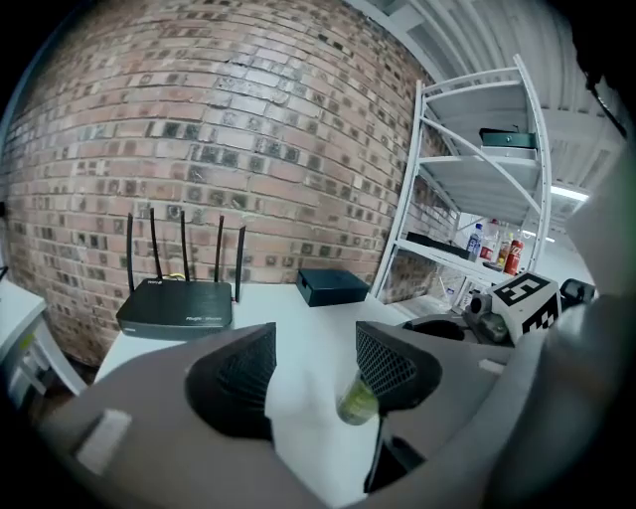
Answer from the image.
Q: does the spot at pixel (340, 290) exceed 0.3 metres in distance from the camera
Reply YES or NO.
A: YES
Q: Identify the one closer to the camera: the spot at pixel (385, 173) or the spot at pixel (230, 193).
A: The spot at pixel (230, 193)
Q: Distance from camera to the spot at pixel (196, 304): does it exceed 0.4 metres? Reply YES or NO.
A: NO
